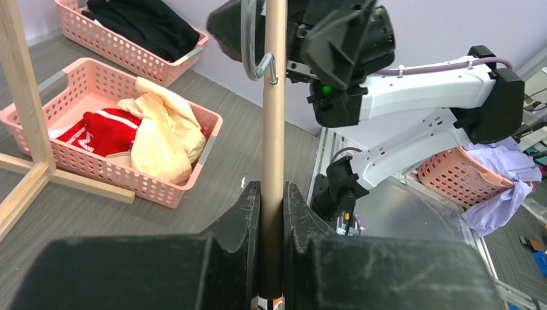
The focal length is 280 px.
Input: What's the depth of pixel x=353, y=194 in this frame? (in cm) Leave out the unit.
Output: 54.7
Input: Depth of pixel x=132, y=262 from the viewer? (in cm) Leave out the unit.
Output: 3.2
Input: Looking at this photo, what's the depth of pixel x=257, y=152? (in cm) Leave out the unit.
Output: 69.5
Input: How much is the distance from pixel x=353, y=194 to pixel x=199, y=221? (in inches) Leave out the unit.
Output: 11.8
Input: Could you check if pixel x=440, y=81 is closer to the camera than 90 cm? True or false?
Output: true
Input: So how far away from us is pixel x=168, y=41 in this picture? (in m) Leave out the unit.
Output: 0.733
